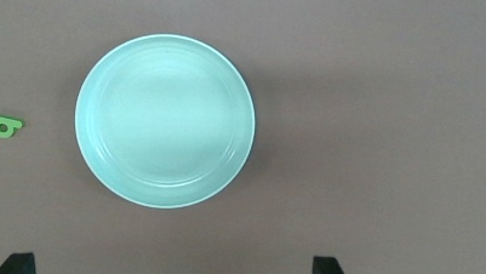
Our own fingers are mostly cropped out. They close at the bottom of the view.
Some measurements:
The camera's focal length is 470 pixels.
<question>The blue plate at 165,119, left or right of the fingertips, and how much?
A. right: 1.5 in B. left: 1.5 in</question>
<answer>B.</answer>
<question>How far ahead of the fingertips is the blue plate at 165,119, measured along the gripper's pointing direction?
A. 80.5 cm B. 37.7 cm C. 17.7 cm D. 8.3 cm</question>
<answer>B.</answer>
